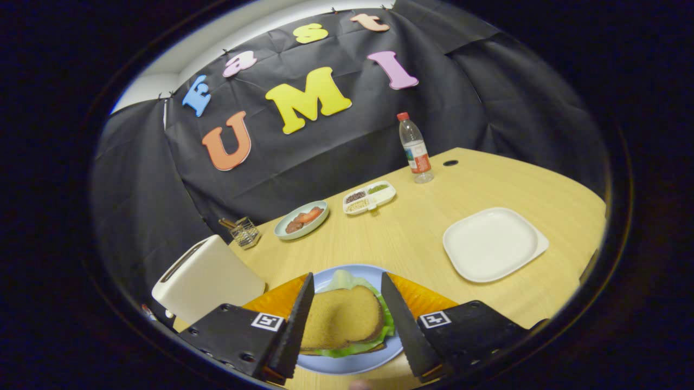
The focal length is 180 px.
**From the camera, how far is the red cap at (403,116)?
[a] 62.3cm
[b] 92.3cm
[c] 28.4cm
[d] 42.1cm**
[d] 42.1cm

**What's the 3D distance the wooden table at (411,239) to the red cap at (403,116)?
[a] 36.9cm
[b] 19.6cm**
[a] 36.9cm

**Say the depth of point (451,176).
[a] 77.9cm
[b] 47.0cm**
[b] 47.0cm

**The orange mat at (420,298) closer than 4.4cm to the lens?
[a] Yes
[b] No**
[b] No

